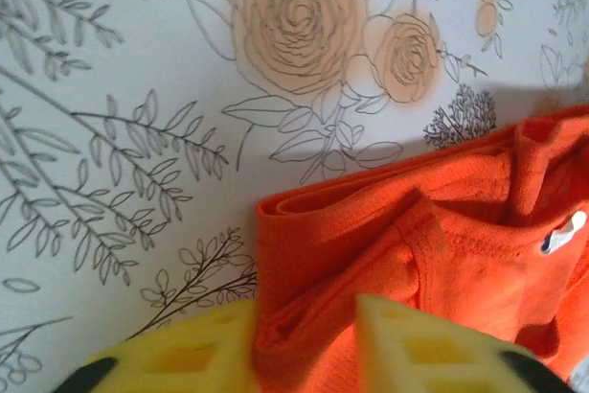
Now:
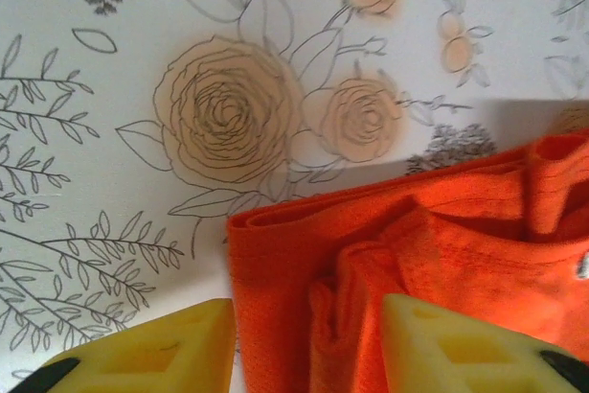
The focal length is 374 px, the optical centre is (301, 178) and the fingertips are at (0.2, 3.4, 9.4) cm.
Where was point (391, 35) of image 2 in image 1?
out of view
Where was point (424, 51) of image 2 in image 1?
[465, 7]
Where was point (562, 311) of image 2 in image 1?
[526, 284]
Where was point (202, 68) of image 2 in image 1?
out of view
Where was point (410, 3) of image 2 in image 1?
out of view
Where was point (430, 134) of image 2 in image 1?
[455, 90]
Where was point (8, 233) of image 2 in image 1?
[32, 91]
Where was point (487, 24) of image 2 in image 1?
out of view
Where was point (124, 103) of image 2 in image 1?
out of view
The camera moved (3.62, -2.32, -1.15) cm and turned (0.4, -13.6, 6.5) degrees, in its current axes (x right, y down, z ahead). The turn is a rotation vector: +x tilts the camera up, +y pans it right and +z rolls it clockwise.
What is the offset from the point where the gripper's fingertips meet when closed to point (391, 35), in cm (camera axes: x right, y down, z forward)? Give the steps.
In image 1: out of view, so can't triangulate
Depth ≈ 11.6 cm
Right of the camera = (x - centre x) * depth / focal length = (391 - 301) * 11.6 / 374 = 2.8 cm
Down from the camera = (y - centre y) * depth / focal length = (35 - 178) * 11.6 / 374 = -4.4 cm
From the fingertips = (right, down, depth) - fingertips = (2.8, -4.4, 11.6) - (0.2, 3.4, 9.4) = (2.6, -7.8, 2.2) cm
Between the fingers? no
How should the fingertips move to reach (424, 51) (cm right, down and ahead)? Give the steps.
In image 1: (465, 7)
Lens distortion: small
Corrected for the turn = (465, 7) rotated by (-0.4, 13.6, -6.5) degrees = (560, -39)
Shift in x = 560 - 424 = 136 px
Pixels from centre = 560 - 301 = 259 px
Depth = (focal length * move right - pixels from centre * move ahead) / shift = (374 * 3.62 - 259 * (-1.15)) / 136 = (1353.88 - (-297.85)) / 136 = 1651.73 / 136 = 12.1 cm
Right of the camera = (x - centre x) * depth / focal length = (424 - 301) * 12.1 / 374 = 4.0 cm
Down from the camera = (y - centre y) * depth / focal length = (51 - 178) * 12.1 / 374 = -4.1 cm
From the fingertips = (right, down, depth) - fingertips = (4.0, -4.1, 12.1) - (0.2, 3.4, 9.4) = (3.8, -7.5, 2.7) cm
Between the fingers? no
